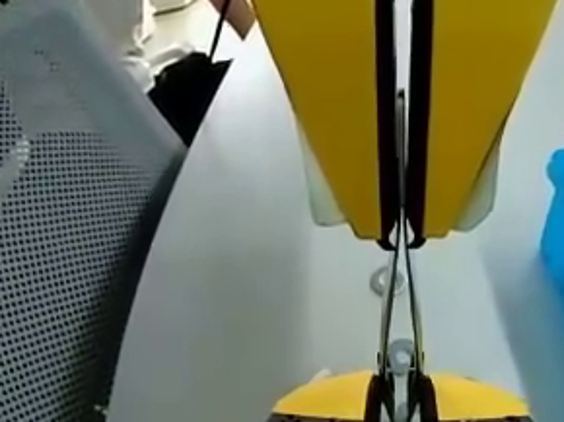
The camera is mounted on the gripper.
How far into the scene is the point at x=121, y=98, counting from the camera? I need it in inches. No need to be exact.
Approximately 10 inches
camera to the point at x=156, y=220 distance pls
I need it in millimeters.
Approximately 269 millimeters
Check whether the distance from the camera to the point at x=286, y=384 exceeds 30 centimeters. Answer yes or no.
No
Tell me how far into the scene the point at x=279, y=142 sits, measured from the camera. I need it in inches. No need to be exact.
Approximately 11 inches
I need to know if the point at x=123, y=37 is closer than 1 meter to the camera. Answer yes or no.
Yes
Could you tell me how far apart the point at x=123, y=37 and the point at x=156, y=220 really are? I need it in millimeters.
Approximately 636 millimeters
